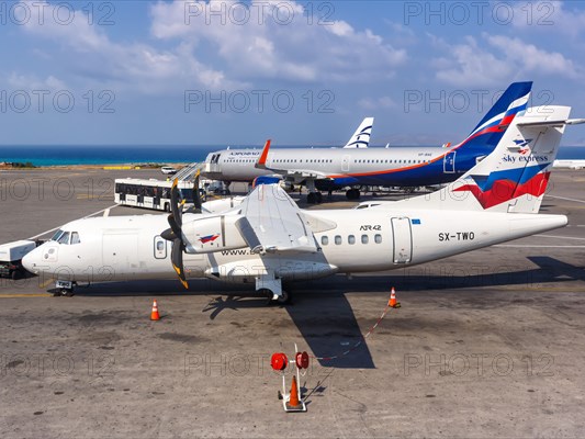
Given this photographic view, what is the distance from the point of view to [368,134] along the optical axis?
69324mm

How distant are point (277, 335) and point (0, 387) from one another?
7.59m

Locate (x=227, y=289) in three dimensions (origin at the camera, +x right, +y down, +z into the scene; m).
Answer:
(-2.67, 2.87, 21.76)

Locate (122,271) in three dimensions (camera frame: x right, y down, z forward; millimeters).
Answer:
(-6405, 1963, 19899)

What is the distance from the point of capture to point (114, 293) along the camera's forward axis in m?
21.3

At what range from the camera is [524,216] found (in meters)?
20.3

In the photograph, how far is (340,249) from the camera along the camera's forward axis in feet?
65.0

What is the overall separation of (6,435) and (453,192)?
656 inches

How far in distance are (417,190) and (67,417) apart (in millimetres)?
54967

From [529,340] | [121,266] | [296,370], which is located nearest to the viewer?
[296,370]

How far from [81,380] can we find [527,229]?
1617cm

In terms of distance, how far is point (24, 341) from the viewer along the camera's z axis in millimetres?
15968

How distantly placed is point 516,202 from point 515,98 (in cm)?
2315

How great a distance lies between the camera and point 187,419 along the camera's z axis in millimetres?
11497

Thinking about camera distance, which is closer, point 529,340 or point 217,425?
point 217,425

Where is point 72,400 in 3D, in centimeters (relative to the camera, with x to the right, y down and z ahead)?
(-515, 423, 1239)

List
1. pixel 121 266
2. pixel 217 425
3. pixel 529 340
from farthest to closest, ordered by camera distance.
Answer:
pixel 121 266
pixel 529 340
pixel 217 425

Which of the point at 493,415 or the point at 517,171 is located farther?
the point at 517,171

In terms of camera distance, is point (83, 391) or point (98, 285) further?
point (98, 285)

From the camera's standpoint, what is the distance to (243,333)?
1673 cm

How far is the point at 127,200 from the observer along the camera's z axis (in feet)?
155

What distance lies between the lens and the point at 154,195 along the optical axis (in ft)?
149

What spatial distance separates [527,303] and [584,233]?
17.6m
